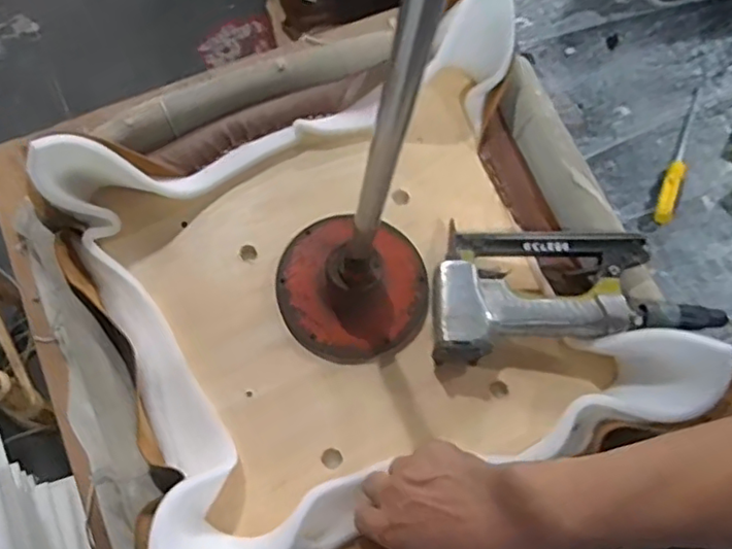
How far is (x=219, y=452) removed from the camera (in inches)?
21.27

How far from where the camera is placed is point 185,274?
2.004 ft

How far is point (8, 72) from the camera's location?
1.931m

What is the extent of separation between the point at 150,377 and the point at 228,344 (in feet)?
0.265

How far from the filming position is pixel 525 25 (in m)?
1.216

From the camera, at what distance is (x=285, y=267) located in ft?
2.029

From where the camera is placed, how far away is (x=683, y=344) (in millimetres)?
548

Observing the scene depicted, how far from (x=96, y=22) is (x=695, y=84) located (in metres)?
1.722

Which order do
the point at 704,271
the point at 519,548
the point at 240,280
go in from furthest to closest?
the point at 704,271, the point at 240,280, the point at 519,548

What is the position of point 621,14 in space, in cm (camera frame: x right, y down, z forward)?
(45.6, -46.9, 124.9)

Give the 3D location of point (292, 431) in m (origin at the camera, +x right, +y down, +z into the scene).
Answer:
(-0.069, 0.147, 0.565)

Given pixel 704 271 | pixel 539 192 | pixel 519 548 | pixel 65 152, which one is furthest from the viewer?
pixel 704 271

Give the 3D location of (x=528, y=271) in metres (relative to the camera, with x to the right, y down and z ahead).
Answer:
(0.160, -0.001, 0.656)

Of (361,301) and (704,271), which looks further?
(704,271)

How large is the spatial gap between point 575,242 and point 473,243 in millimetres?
93

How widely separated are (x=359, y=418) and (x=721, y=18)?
112.1cm

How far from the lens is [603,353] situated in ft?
1.985

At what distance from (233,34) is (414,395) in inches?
71.54

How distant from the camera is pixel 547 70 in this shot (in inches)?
47.35

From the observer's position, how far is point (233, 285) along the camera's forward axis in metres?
0.610

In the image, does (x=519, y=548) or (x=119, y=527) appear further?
(x=119, y=527)

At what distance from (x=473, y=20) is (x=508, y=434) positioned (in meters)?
0.414

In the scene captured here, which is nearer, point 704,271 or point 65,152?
point 65,152
